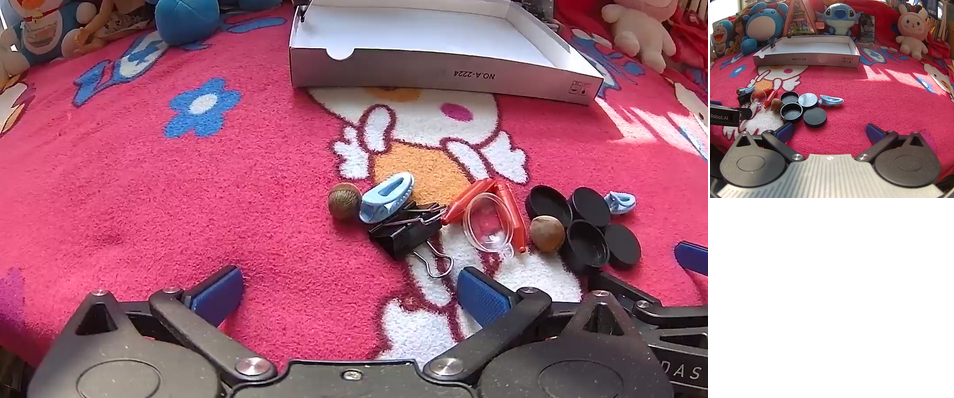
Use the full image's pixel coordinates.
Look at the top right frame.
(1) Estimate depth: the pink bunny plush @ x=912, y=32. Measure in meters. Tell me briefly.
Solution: I'd say 0.362 m.
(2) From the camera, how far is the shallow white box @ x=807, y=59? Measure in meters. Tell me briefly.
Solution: Depth: 0.268 m.
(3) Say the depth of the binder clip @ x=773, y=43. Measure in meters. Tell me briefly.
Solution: That's 0.357 m.
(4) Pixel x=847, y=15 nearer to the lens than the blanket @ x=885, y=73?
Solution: no
